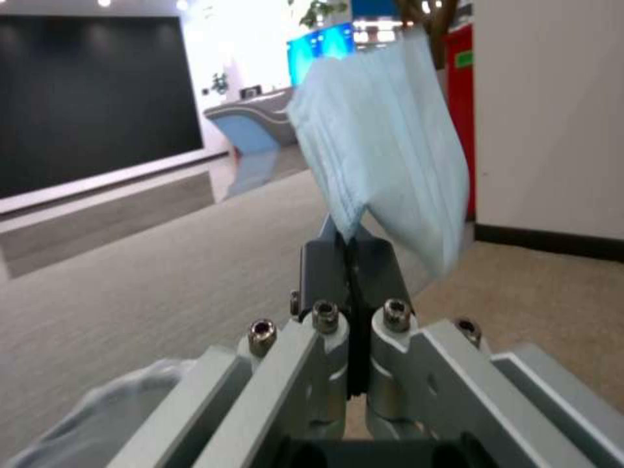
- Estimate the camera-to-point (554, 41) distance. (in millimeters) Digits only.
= 812
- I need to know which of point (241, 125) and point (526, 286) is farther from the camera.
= point (241, 125)
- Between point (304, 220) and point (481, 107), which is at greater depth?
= point (304, 220)
